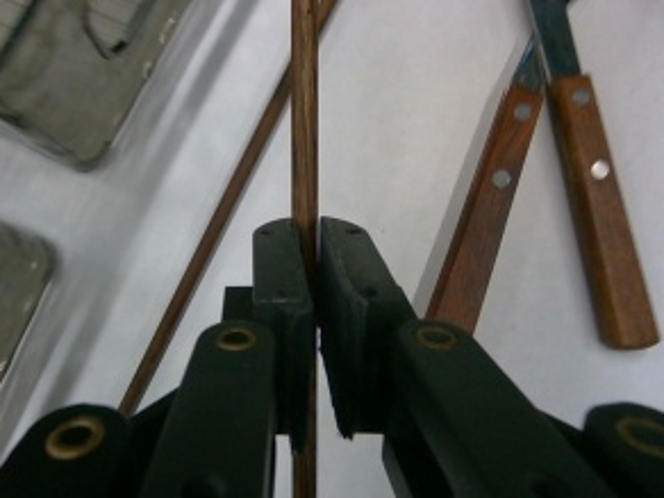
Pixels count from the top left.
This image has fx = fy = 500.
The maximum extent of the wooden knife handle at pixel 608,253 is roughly 0.095 meters.
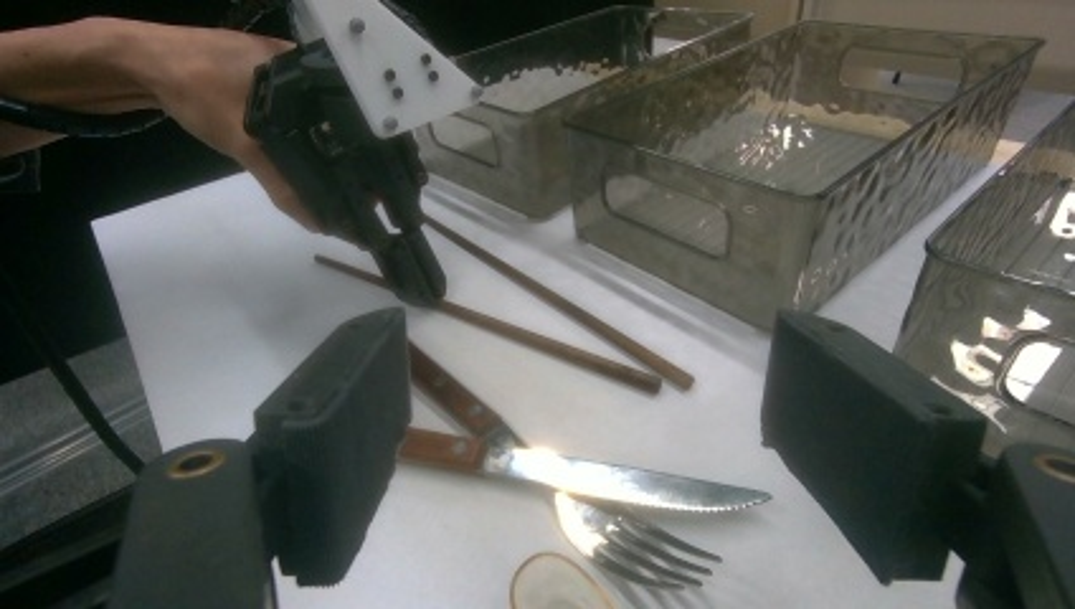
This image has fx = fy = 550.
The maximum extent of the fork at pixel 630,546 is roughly 0.055 meters.
